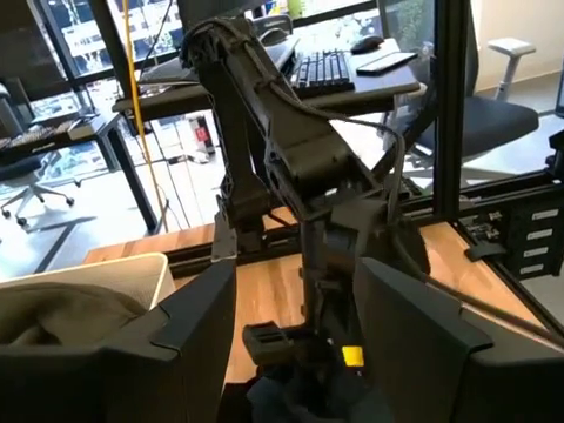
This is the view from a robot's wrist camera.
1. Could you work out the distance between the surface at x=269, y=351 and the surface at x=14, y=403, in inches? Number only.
12.8
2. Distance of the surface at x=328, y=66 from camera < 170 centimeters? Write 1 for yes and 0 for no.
1
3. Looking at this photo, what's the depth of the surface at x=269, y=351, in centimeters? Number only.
34.1
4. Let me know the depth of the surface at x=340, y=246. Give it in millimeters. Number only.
303
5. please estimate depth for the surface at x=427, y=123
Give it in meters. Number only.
0.655
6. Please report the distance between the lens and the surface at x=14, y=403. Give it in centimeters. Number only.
3.5
